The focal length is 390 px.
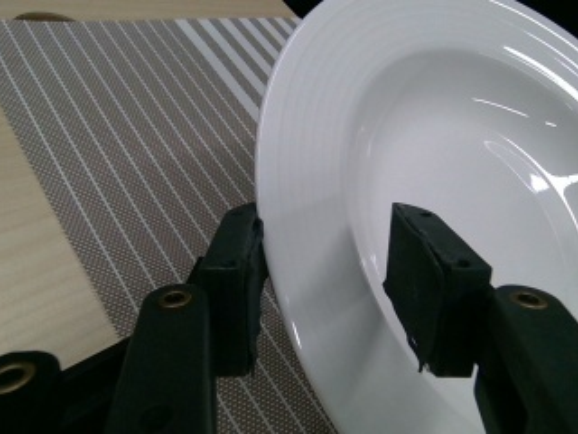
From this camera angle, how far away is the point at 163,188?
0.774 ft

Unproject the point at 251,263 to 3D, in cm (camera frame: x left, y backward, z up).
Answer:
(0.7, -7.9, -0.9)

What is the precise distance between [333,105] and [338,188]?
0.028m

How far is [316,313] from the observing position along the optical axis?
87 millimetres

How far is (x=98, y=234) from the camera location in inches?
8.08

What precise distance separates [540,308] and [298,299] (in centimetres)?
4.6

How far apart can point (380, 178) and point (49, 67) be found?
0.784 feet

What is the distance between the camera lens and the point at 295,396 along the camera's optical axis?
0.192 metres

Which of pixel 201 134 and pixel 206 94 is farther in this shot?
pixel 206 94

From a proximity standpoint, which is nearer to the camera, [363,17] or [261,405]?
[363,17]

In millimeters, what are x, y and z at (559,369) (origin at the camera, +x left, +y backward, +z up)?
(-37, -52, -21)

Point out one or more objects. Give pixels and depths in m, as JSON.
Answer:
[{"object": "plate", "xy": [501, 161], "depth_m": 0.177}, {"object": "placemat", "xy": [112, 134], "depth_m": 0.246}]

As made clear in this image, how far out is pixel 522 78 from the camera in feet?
0.561

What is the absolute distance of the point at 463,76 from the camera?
0.545 feet

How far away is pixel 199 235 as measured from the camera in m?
0.226

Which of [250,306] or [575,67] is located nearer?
[250,306]

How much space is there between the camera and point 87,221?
20.7cm
